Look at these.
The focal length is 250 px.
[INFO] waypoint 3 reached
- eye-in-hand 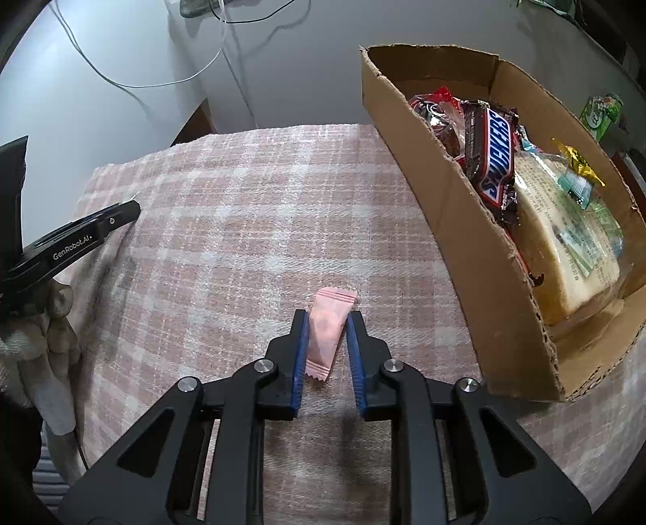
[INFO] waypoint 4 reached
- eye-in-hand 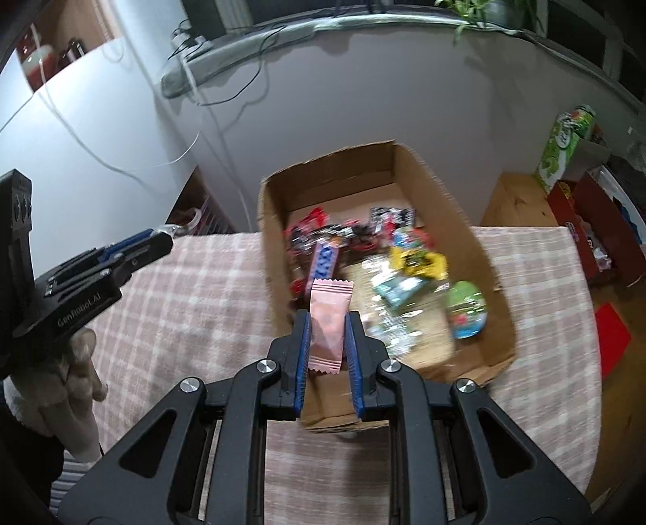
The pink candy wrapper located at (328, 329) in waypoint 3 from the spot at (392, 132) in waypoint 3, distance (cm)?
13.0 centimetres
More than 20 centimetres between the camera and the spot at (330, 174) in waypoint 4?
yes
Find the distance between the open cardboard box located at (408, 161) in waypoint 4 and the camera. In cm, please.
25.7 centimetres
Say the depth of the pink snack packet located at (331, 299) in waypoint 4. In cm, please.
12.7 centimetres
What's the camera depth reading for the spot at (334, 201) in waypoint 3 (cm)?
16.0 centimetres
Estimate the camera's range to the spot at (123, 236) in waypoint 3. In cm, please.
17.6 centimetres
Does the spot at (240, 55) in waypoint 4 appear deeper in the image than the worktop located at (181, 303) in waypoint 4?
yes
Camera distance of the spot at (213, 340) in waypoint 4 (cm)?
24.4 centimetres
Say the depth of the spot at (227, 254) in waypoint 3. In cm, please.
15.3 centimetres
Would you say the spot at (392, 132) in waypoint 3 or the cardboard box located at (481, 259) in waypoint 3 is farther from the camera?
the spot at (392, 132) in waypoint 3
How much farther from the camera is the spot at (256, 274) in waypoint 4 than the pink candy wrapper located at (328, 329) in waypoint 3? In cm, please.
15.8 centimetres
